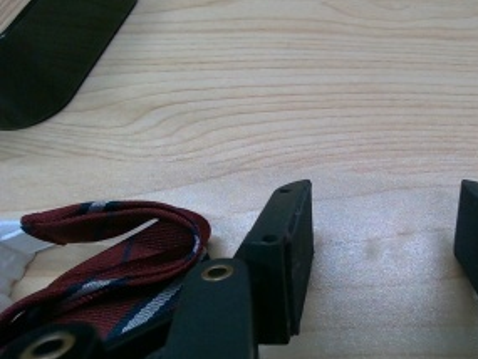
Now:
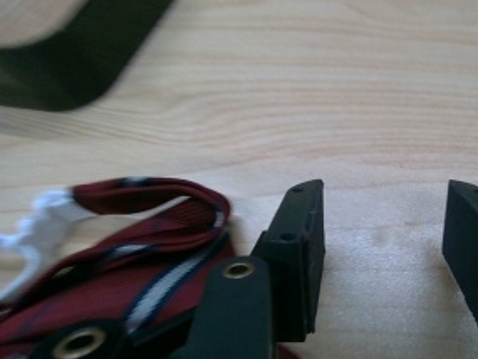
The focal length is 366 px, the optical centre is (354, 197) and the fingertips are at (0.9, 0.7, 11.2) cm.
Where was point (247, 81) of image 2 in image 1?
[220, 87]
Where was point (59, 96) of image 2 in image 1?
[9, 113]
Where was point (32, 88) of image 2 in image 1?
out of view
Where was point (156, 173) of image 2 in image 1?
[124, 193]
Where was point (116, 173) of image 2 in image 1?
[79, 196]
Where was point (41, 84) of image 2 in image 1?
out of view
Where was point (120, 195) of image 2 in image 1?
[81, 223]
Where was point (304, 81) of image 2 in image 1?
[281, 85]
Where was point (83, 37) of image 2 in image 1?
[31, 46]
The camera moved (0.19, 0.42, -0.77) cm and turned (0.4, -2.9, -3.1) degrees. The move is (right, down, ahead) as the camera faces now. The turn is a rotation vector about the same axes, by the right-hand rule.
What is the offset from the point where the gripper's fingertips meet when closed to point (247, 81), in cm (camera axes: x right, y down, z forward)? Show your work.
Same point in image 1: (220, 87)
Lens distortion: small
With the camera's turn undone = (220, 87) rotated by (-0.4, 2.9, 3.1) degrees = (247, 85)
Parallax in y = 85 − 81 = 4 px, too small to triangulate
Depth by eye ≈ 15.5 cm
Right of the camera = (x − centre x) × depth / focal length = (247 − 354) × 15.5 / 366 = -4.5 cm
Down from the camera = (y − centre y) × depth / focal length = (81 − 197) × 15.5 / 366 = -4.9 cm
From the fingertips = (right, down, depth) − fingertips = (-4.5, -4.9, 15.5) − (0.9, 0.7, 11.2) = (-5.4, -5.6, 4.3) cm
Between the fingers? no
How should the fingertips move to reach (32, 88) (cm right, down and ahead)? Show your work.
Same point in image 1: out of view, so can't triangulate
Depth by eye ≈ 13.5 cm
Right of the camera = (x − centre x) × depth / focal length = (32 − 354) × 13.5 / 366 = -11.9 cm
Down from the camera = (y − centre y) × depth / focal length = (88 − 197) × 13.5 / 366 = -4.0 cm
From the fingertips = (right, down, depth) − fingertips = (-11.9, -4.0, 13.5) − (0.9, 0.7, 11.2) = (-12.8, -4.7, 2.3) cm
Between the fingers? no
